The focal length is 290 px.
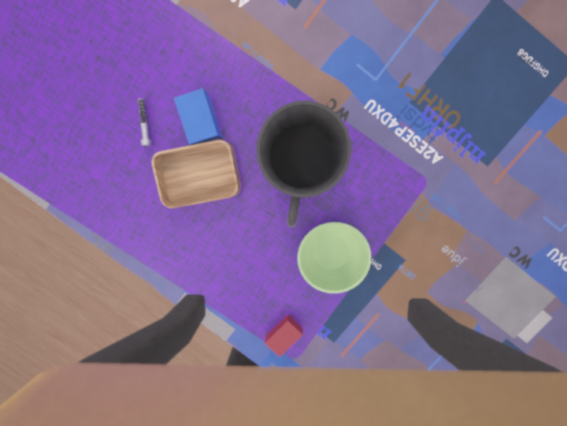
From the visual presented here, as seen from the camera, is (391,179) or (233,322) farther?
(233,322)

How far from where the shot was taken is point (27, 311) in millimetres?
1221

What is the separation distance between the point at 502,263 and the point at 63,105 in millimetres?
599

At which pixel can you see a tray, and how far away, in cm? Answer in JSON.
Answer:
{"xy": [196, 173], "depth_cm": 37.1}

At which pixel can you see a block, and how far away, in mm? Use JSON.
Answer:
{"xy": [283, 335], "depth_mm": 379}

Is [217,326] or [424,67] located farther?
[217,326]

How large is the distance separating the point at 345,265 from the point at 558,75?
33.8 cm

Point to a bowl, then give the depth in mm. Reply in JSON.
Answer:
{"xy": [334, 257], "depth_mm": 378}

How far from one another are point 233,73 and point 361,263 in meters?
0.282

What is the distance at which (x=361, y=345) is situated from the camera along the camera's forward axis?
0.397 m

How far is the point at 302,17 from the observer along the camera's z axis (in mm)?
344

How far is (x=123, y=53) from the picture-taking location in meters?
0.357

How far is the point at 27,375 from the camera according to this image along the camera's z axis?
4.144ft

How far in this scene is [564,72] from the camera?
341 millimetres

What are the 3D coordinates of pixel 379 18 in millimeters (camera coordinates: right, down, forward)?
(114, -229, 341)

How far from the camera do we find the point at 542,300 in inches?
14.93

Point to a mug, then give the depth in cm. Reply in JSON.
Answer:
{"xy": [303, 151], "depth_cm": 36.1}

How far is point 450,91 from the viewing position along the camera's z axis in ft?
1.144

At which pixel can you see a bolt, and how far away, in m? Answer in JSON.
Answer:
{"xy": [144, 124], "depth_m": 0.359}

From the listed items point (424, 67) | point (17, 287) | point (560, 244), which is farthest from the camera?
point (17, 287)

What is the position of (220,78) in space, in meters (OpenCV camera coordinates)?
(-0.077, -0.166, 0.357)

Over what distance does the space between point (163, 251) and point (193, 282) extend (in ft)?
0.190
